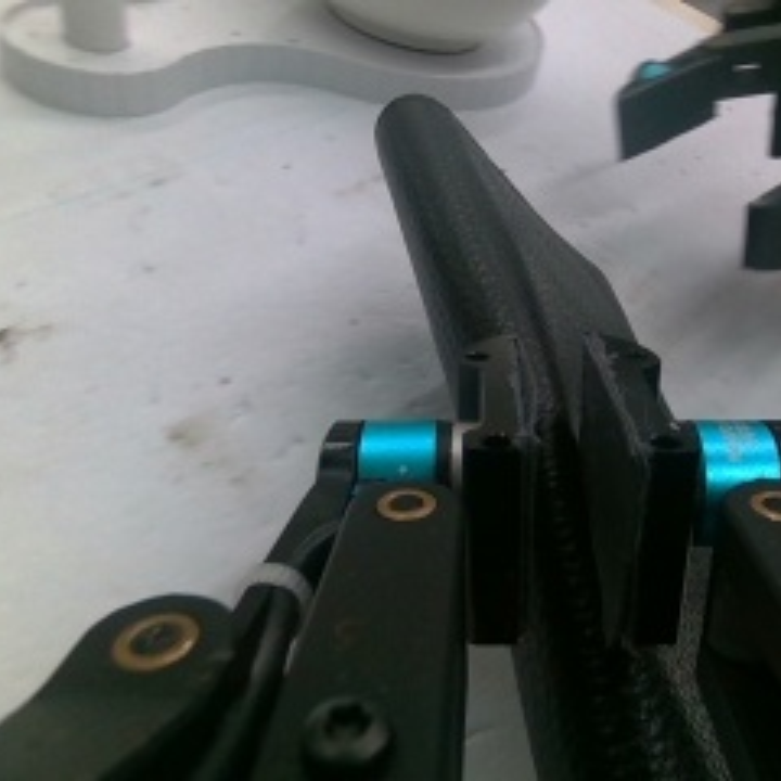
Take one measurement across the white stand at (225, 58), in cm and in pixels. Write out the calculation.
True span ≈ 22.0 cm
Opposite edges: (1, 58), (538, 58)
Span in the image = 538 - 1 = 537 px
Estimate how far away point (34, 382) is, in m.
0.163
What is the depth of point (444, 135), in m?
0.164
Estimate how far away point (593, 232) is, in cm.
27.5
